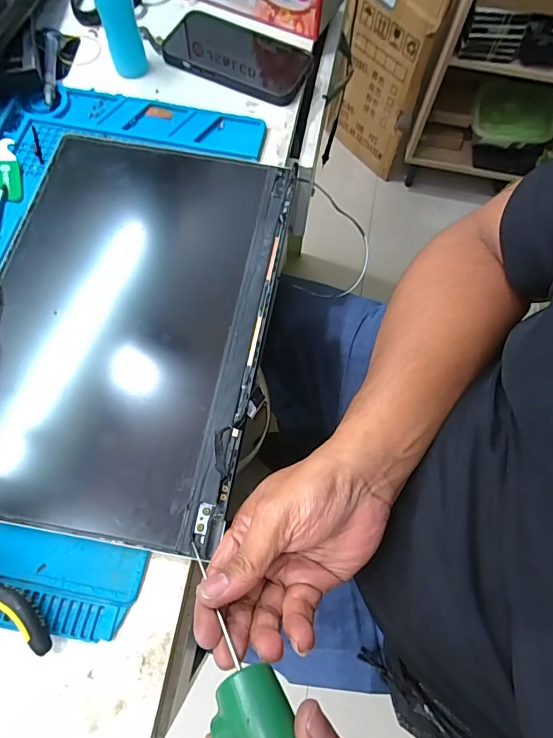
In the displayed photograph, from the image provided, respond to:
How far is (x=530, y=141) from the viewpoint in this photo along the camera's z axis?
4.156ft

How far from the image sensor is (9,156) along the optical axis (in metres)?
0.43

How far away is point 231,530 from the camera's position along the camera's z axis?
0.917 feet

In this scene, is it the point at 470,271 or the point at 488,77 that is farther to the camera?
the point at 488,77

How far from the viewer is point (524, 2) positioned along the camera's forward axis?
1035 millimetres

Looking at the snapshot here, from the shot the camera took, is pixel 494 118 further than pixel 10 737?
Yes

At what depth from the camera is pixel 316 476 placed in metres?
0.26

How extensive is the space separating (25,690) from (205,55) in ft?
2.29

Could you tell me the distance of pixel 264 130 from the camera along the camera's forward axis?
464 millimetres

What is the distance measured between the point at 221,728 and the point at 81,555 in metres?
0.15

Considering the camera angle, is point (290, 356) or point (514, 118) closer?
point (290, 356)

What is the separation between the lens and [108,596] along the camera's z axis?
264 mm

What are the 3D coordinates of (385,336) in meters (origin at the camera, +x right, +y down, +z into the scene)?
(0.085, -0.018, 0.342)

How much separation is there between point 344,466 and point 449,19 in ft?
4.10

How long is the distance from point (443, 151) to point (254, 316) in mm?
1285

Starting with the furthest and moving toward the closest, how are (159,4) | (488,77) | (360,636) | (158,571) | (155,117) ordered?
(488,77)
(159,4)
(155,117)
(360,636)
(158,571)

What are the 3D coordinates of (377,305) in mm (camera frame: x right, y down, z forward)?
(134, -72, 590)

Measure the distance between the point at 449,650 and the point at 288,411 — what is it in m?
0.51

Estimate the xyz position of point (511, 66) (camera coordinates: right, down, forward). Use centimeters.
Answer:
(55.0, -68.3, 113.0)

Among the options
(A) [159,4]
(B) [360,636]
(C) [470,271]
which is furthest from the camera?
(A) [159,4]

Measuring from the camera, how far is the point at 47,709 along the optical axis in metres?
0.23

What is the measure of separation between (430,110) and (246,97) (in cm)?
100.6

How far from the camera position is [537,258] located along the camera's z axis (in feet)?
0.95
